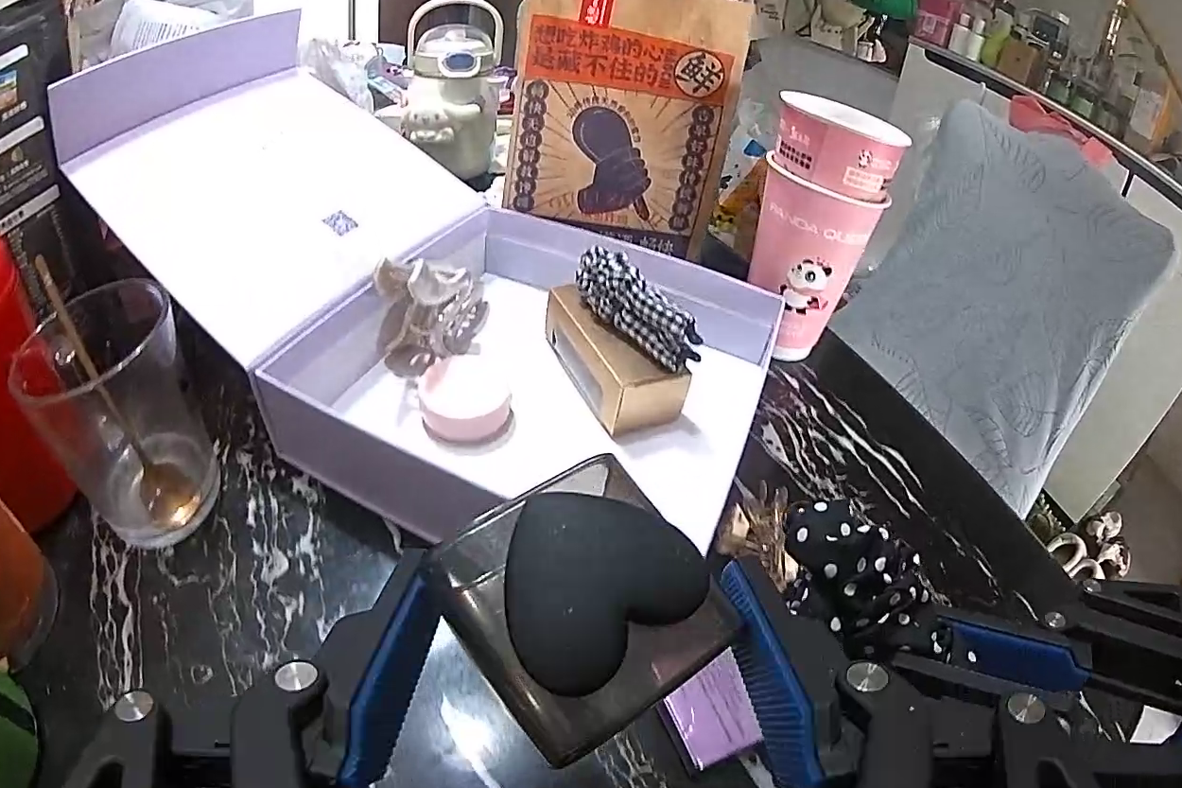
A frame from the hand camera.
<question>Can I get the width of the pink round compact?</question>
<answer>roughly 48 mm</answer>
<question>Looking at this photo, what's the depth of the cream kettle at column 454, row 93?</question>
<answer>486 mm or so.</answer>
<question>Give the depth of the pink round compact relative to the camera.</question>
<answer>It's 303 mm away.</answer>
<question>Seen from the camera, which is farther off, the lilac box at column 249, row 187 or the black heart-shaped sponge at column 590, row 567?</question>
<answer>My answer is the lilac box.</answer>
